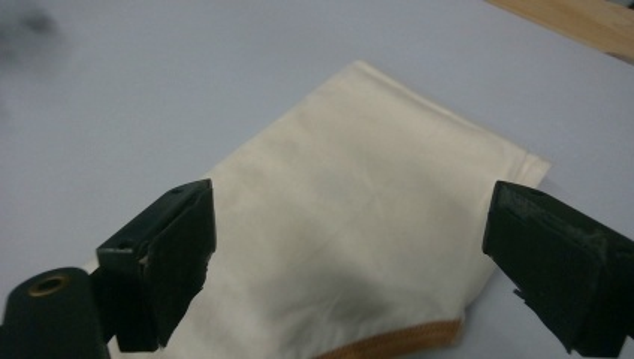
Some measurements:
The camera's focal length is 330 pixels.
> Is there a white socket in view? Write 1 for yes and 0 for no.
0
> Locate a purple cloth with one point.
Can't see any purple cloth
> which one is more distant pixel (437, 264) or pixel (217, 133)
Pixel (217, 133)
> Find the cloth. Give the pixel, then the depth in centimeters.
(352, 247), 17.7 cm
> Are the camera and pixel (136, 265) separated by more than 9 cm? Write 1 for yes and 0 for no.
0
